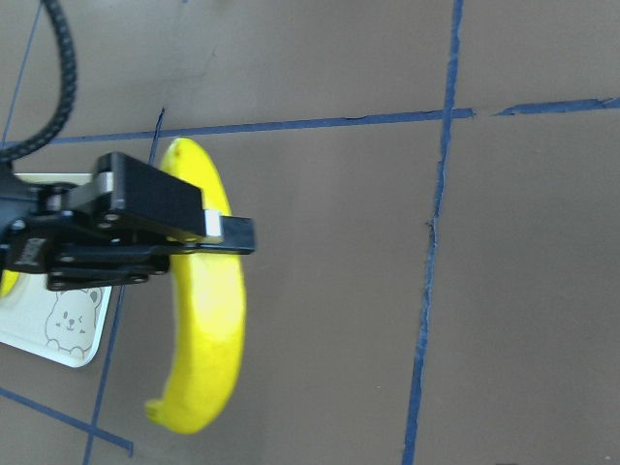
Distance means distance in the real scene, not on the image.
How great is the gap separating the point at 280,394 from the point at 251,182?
0.791 feet

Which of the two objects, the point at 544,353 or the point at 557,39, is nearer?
the point at 544,353

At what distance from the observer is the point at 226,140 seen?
0.567 m

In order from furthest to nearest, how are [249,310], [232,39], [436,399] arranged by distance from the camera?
[232,39]
[249,310]
[436,399]

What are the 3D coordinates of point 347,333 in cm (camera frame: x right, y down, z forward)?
(3.5, 10.1, 44.0)

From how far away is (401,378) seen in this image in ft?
1.335

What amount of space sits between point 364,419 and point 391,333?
0.272ft

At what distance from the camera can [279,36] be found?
1.843 ft

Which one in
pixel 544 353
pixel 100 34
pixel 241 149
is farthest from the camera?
pixel 100 34

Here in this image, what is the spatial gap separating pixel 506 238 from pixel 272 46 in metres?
0.367

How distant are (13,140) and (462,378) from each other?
0.843 metres

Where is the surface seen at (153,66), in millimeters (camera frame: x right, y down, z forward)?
(-234, -245, 665)

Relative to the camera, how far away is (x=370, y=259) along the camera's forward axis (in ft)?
1.458

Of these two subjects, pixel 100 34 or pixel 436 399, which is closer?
pixel 436 399

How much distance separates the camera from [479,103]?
42.6 centimetres

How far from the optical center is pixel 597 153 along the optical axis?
37.1 centimetres

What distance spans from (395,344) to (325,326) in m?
0.073

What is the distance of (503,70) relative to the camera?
1.385 ft

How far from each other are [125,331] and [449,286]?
41.2cm

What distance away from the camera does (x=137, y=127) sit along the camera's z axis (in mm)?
654

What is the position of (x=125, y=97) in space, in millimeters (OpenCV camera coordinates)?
(-282, -203, 681)

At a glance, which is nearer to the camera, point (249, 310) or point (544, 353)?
point (544, 353)

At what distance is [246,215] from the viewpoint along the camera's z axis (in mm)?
528
